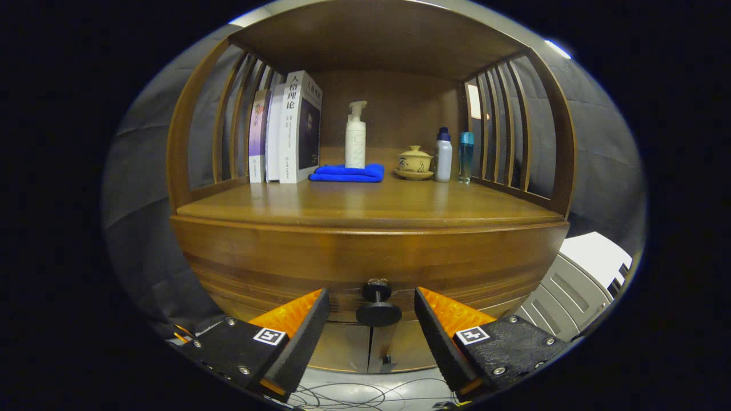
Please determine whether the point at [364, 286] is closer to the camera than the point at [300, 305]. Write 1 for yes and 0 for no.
0
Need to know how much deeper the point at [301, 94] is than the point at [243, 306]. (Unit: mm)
87
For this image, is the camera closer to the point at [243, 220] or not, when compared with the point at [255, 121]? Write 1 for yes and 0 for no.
1
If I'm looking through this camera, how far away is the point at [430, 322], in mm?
92
